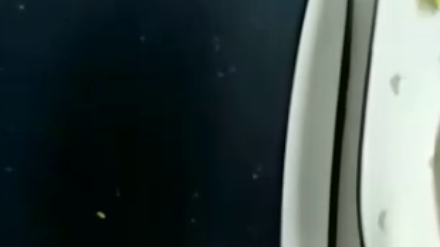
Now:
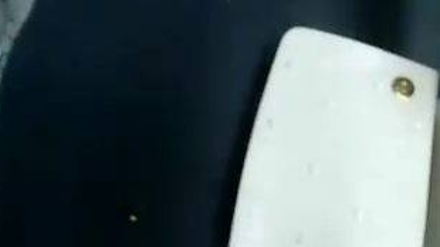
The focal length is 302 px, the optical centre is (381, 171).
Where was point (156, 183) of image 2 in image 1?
[141, 145]
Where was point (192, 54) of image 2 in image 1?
out of view
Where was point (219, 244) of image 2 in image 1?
out of view
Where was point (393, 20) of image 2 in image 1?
out of view
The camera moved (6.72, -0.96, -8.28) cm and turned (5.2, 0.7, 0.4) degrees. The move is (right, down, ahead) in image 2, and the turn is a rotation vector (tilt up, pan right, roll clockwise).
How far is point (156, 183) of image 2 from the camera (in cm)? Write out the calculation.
Match in image 1: (141, 145)
Lens distortion: too large to triangulate
Depth by eye ≈ 16.5 cm
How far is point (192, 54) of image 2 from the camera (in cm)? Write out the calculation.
Match in image 1: out of view, so can't triangulate
Depth by eye ≈ 18.7 cm
